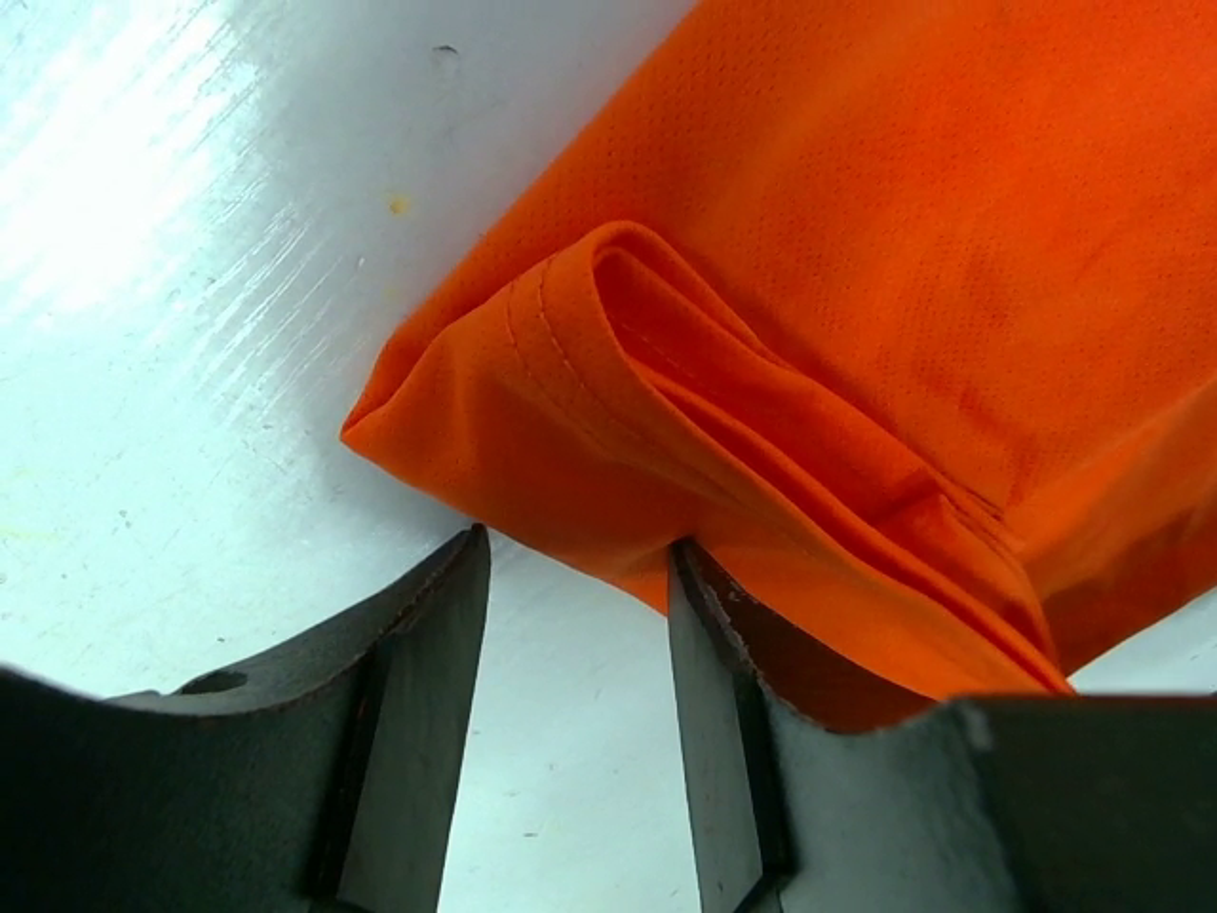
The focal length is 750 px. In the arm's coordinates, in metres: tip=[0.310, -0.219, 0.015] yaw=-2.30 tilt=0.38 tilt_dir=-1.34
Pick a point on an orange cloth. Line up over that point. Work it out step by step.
Orange cloth: pixel (850, 309)
Going straight down, the gripper lands at: (576, 549)
Gap right in the image ≈ 0.051 m
Gap up in the image ≈ 0.046 m
Image right, in the arm's axes = (cos(yaw), sin(yaw)) = (cos(-2.30), sin(-2.30)) = (-0.666, -0.746)
Image up, in the arm's axes = (-sin(yaw), cos(yaw)) = (0.746, -0.666)
Move = gap right × image right + gap up × image up = 0.051 × (-0.666, -0.746) + 0.046 × (0.746, -0.666) = (0.000, -0.069) m
New position = tip + move = (0.310, -0.219) + (0.000, -0.069) = (0.310, -0.288) m
Distance to move = √(0.000² + (-0.069)²) = 0.069 m
Lined up already (within 0.02 m)? 0.069 ≥ 0.02, so no
